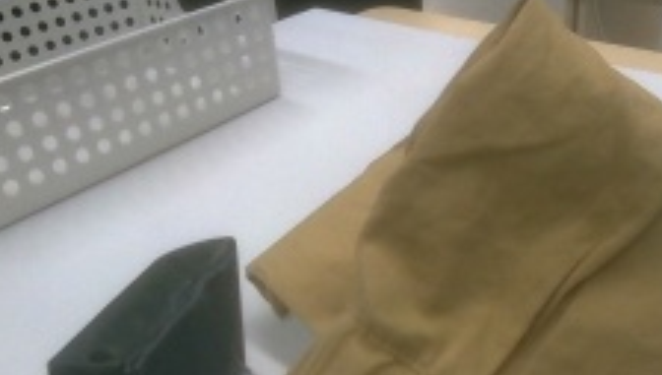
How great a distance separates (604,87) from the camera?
0.594 feet

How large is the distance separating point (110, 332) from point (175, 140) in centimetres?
39.6

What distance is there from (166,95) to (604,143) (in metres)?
0.328

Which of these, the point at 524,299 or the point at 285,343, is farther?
the point at 285,343

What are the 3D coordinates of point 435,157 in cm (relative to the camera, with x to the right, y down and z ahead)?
(3.2, -0.9, 19.0)

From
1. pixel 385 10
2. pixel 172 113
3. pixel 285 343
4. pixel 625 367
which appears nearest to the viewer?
pixel 625 367

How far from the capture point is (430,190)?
19.1 cm

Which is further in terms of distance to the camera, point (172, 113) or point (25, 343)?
point (172, 113)

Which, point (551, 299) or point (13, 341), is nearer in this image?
point (551, 299)

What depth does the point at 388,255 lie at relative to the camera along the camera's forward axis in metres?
0.195

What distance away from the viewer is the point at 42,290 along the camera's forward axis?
0.339 meters

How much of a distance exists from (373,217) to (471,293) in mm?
38

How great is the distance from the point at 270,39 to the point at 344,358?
0.348 metres

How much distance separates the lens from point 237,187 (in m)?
0.402

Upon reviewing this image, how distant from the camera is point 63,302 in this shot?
1.076 feet

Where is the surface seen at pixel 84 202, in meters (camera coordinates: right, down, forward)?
(-0.148, 0.010, 0.409)

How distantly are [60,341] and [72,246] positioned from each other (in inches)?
3.14

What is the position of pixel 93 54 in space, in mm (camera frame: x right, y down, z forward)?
(-140, -78, 407)

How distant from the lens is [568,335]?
18.0 cm

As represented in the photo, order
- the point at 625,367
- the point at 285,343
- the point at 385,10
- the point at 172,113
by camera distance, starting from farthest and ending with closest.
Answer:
the point at 385,10, the point at 172,113, the point at 285,343, the point at 625,367

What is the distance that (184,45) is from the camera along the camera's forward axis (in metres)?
0.447

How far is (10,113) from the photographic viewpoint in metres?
0.384

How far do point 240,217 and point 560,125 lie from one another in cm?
22.6
